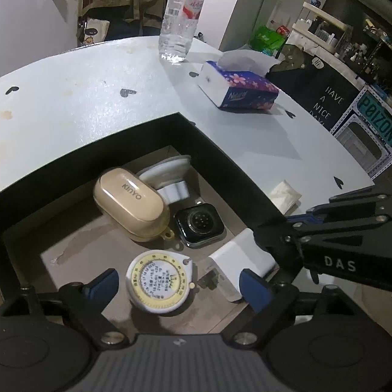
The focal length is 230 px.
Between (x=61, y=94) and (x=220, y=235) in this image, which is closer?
(x=220, y=235)

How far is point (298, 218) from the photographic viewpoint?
0.160 meters

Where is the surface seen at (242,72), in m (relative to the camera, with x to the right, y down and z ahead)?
(0.081, -0.212, 0.336)

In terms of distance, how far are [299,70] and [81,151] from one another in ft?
5.233

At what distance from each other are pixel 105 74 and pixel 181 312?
0.390 m

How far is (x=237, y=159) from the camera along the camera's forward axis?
294mm

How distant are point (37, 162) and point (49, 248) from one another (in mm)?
110

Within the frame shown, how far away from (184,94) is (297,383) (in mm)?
387

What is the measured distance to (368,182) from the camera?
1.330 ft

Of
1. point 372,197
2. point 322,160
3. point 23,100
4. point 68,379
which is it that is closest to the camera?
point 68,379

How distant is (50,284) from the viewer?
0.491 feet

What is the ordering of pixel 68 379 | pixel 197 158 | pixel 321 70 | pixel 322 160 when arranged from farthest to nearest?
1. pixel 321 70
2. pixel 322 160
3. pixel 197 158
4. pixel 68 379

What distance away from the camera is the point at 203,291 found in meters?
0.186

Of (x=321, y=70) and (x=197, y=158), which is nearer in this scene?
(x=197, y=158)

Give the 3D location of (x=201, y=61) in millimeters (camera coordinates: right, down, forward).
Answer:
(20, -316, 461)

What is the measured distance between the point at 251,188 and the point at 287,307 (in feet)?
0.394

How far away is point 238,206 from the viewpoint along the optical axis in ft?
0.677

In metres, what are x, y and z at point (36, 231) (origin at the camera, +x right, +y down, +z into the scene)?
(-0.146, 0.029, 0.168)

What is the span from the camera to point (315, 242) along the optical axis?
0.114 meters

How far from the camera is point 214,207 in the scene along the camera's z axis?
0.224 meters

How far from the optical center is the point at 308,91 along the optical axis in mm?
1283

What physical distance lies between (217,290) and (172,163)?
4.73 inches

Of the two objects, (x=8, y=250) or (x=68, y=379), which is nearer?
(x=68, y=379)
